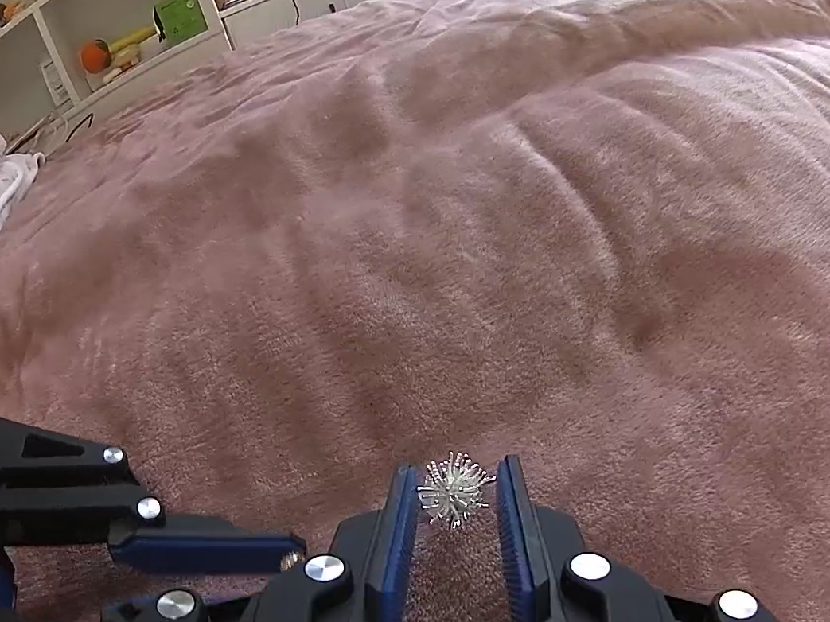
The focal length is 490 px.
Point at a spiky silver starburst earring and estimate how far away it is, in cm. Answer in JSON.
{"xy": [456, 491], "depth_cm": 14.4}
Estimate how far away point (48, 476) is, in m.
0.11
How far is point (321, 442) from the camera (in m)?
0.16
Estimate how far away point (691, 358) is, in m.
0.15
